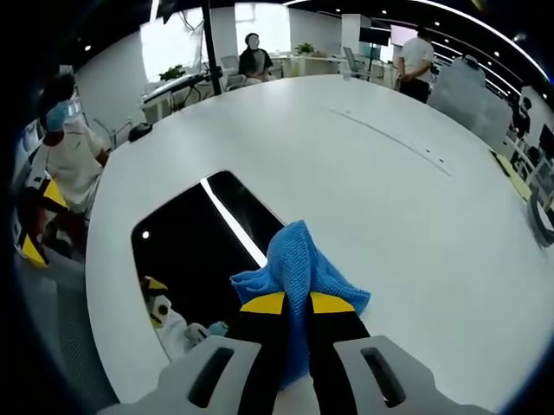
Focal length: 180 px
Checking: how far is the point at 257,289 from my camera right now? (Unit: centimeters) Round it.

It's roughly 11 centimeters from the lens.

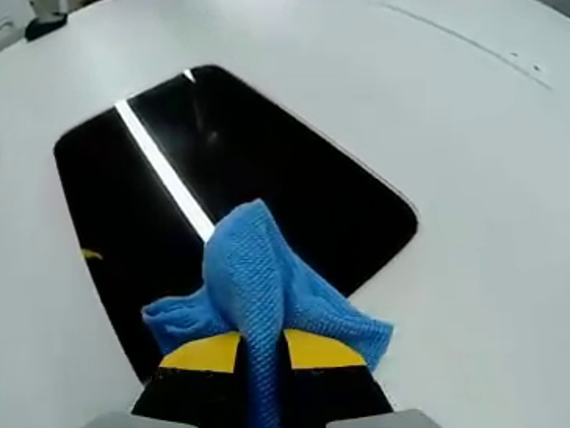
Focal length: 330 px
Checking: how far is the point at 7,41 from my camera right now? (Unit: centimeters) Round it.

It's roughly 134 centimeters from the lens.

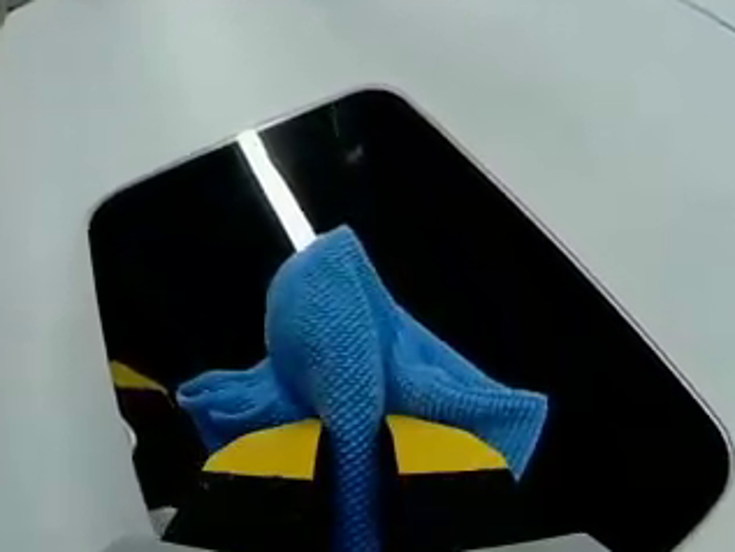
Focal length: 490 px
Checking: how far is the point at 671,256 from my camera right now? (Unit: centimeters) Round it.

It's roughly 17 centimeters from the lens.

